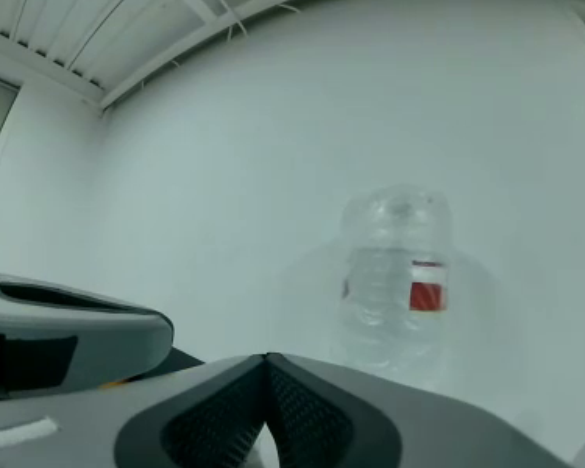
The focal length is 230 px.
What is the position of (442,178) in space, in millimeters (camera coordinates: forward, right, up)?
(750, 523, 192)

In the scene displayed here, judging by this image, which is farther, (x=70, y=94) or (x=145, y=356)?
(x=70, y=94)

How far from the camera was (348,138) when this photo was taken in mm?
930

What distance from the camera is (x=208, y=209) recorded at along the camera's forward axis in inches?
45.26

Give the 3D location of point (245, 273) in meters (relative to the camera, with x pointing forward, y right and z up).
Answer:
(0.969, -0.196, -0.168)

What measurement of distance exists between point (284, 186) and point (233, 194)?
27.4 cm

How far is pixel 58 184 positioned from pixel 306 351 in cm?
286.8

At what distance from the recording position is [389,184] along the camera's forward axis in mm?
821

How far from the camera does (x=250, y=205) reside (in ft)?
3.42

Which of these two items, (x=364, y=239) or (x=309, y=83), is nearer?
(x=364, y=239)

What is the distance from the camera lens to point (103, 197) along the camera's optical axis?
1791 millimetres

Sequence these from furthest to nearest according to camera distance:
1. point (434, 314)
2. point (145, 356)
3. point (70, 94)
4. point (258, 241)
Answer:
point (70, 94), point (258, 241), point (434, 314), point (145, 356)

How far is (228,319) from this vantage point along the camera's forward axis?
3.144 feet

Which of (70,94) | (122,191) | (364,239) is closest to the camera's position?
(364,239)

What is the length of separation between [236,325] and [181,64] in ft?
7.58

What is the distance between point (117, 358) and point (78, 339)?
1.9 cm

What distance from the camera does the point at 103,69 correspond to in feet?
6.67

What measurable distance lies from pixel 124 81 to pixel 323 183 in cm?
294.2

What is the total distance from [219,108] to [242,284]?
110.1 centimetres

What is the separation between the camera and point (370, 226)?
0.55 m

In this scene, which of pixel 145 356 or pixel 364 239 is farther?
pixel 364 239

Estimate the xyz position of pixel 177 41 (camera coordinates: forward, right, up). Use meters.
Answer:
(1.867, -1.143, 2.003)

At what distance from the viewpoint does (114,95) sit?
89.53 inches
